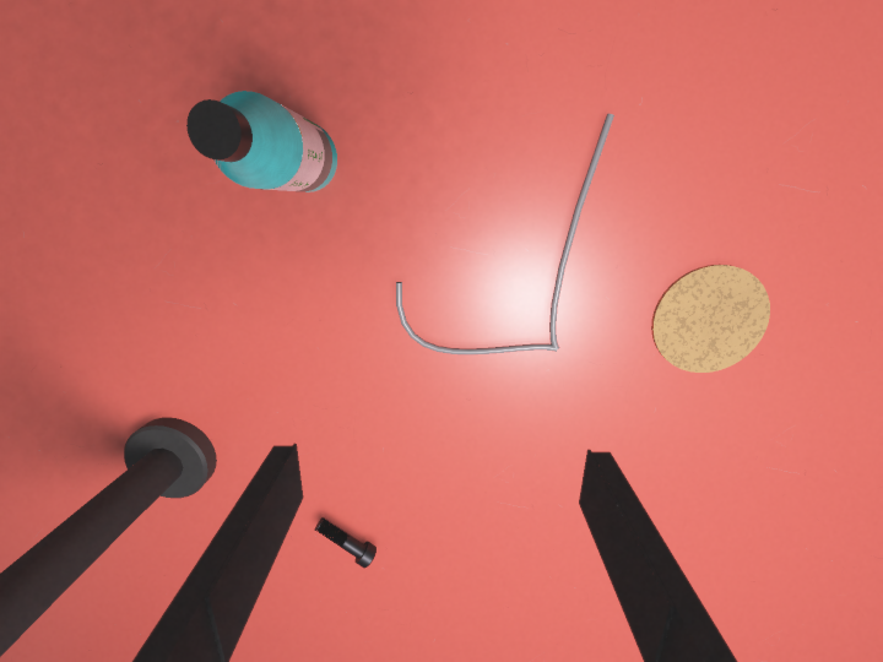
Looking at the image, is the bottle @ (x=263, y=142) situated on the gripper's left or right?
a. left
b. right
a
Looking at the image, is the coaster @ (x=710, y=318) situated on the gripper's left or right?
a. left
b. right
b
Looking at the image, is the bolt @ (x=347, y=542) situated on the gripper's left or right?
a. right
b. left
b
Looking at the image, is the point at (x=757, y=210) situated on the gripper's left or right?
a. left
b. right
b
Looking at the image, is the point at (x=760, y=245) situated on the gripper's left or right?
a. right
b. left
a
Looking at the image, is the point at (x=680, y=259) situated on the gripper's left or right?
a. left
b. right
b
